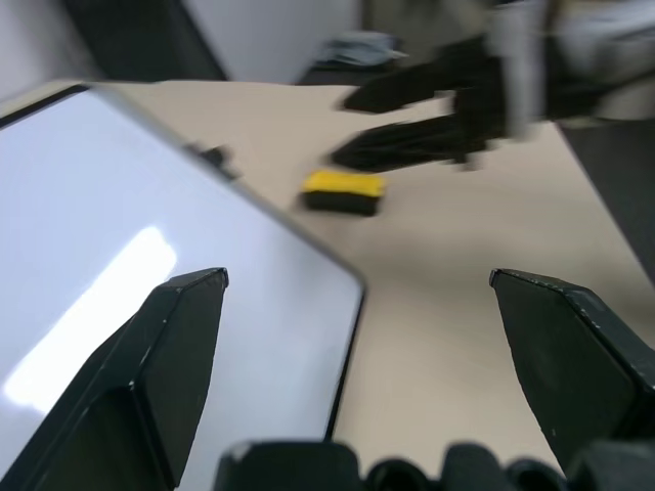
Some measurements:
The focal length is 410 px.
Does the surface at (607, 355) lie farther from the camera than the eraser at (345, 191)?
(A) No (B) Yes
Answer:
A
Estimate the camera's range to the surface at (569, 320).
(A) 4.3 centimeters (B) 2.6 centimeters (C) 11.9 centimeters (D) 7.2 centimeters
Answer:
D
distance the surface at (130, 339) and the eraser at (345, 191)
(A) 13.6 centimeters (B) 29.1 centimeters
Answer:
B
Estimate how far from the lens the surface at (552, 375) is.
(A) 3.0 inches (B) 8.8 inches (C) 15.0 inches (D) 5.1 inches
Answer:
A
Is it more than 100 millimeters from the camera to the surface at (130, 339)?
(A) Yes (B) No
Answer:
B
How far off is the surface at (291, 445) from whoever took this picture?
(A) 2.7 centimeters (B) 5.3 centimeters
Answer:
B
